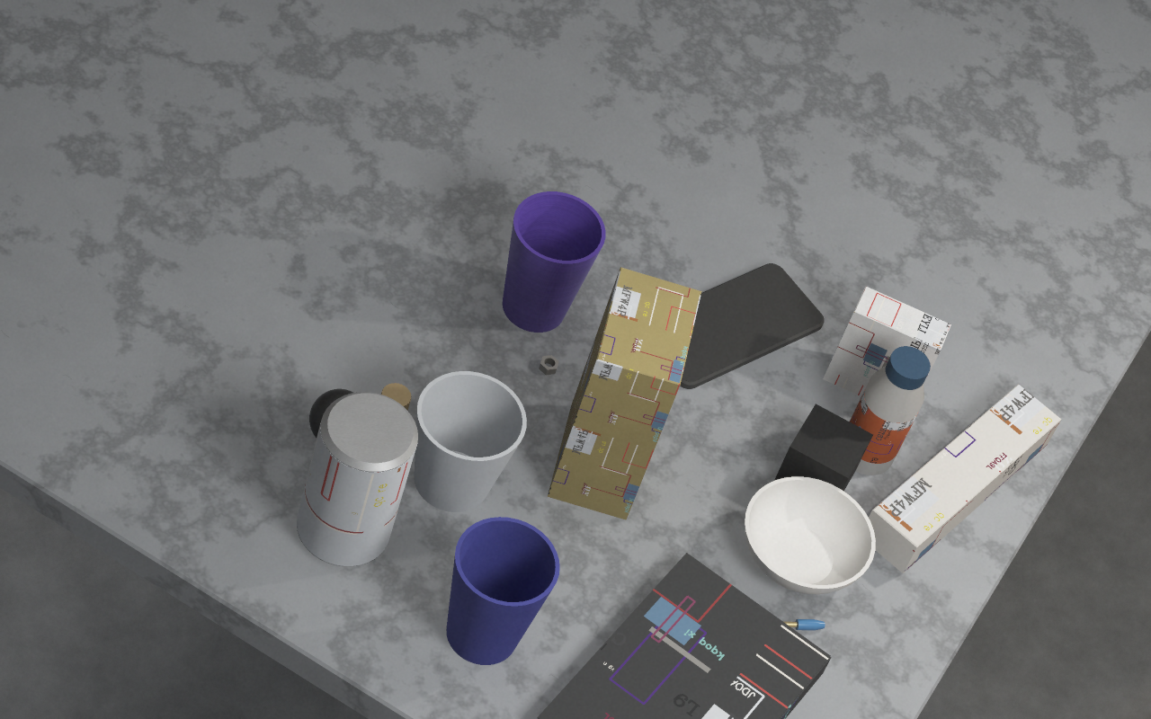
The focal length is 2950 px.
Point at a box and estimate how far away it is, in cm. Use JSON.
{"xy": [961, 477], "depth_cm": 217.0}
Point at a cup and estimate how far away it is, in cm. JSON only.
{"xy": [549, 258], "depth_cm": 213.6}
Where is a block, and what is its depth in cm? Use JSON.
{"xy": [825, 449], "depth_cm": 214.2}
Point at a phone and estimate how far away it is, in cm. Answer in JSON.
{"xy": [746, 323], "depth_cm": 225.4}
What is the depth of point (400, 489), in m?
1.997
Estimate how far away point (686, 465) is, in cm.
216.7
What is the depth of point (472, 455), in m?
2.122
